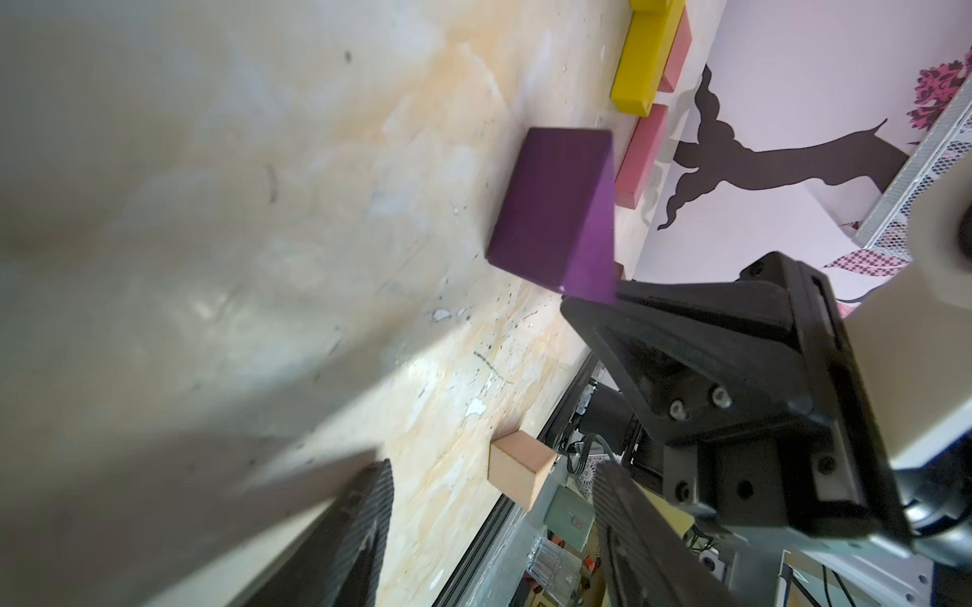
What lateral offset do the fingertips have to make up to be aligned with the red block at (649, 131)?
Answer:
right by 10.8 cm
the 3d offset from hand to the magenta block at (552, 243) in hand frame
Answer:
right by 1.7 cm; up by 5.7 cm; forward by 2.8 cm
In gripper-forward terms, how far away is the red block at (649, 131) from the tips?
Answer:
18.9 cm
vertical distance from gripper axis to the red block at (649, 131) (end-effector frame)?
Answer:
up by 7.4 cm
